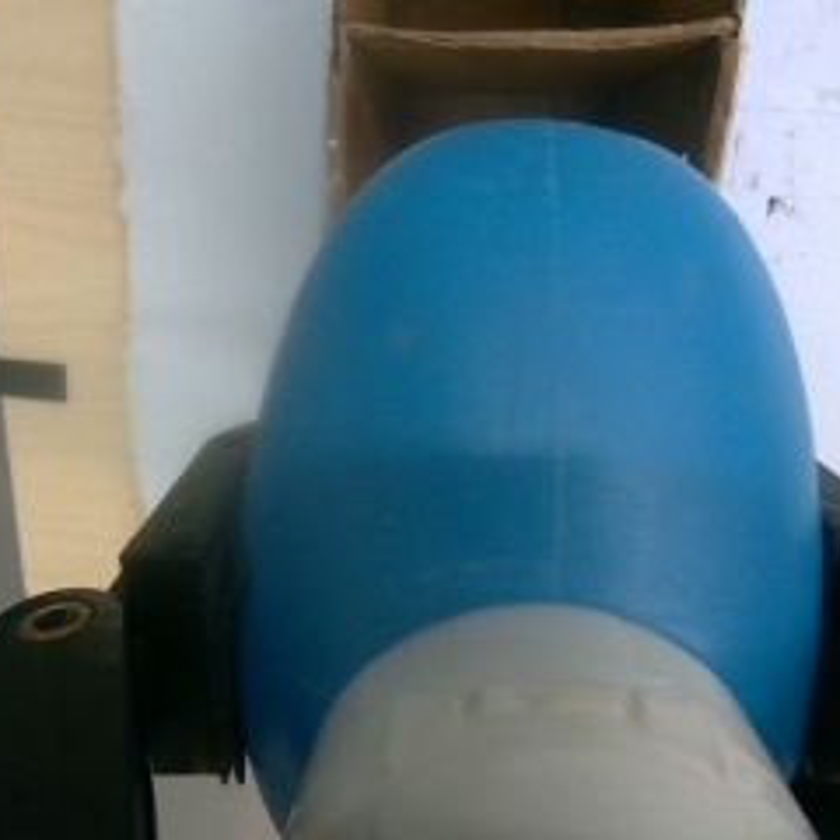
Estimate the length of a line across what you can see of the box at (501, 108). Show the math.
Physical size ≈ 10.0 cm
Endpoints: (330, 108), (729, 108)
Size in the image = 729 - 330 = 399 px
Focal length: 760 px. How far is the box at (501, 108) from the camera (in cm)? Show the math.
Distance = focal length × physical size / size in the image = 760 × 10.0 / 399 = 19.0 cm
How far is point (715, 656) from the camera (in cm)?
6.8
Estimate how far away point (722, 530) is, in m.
0.071
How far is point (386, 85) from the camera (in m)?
0.242
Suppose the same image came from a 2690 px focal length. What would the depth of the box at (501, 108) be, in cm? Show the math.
Distance = focal length × physical size / size in the image = 2690 × 10.0 / 399 = 67.4 cm
